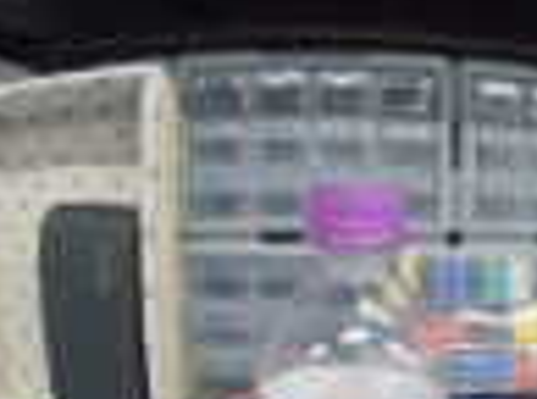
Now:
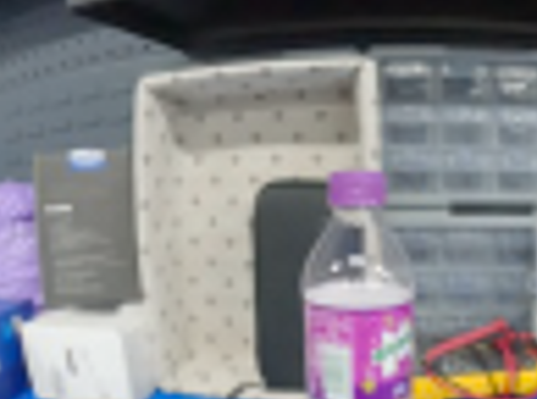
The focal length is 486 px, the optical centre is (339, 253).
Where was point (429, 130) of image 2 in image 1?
[240, 147]
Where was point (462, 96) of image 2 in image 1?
[279, 108]
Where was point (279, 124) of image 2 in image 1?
[82, 143]
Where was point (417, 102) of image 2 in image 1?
[228, 116]
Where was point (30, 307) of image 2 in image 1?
out of view
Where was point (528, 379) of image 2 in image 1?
out of view
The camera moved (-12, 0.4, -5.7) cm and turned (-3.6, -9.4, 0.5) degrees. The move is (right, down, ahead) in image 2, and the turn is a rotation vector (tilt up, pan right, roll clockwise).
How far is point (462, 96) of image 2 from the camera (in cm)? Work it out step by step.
Match in image 1: (279, 108)
Lens distortion: too large to triangulate
Depth: about 50.5 cm
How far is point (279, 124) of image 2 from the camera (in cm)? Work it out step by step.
Match in image 1: (82, 143)
Lens distortion: too large to triangulate
Depth: about 51.9 cm
